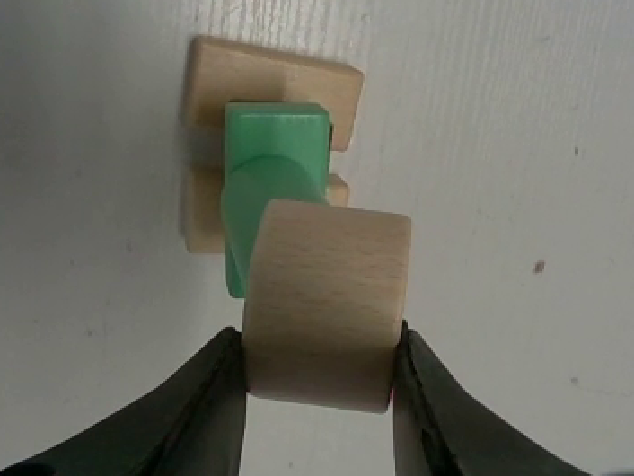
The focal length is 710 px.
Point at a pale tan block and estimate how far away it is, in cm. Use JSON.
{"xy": [228, 72], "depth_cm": 24.0}
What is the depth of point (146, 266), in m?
0.274
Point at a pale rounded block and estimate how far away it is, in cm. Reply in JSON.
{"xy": [327, 266], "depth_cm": 13.6}
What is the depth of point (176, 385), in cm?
10.7
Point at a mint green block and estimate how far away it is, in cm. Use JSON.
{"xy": [275, 144], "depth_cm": 20.8}
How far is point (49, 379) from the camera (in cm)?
28.2
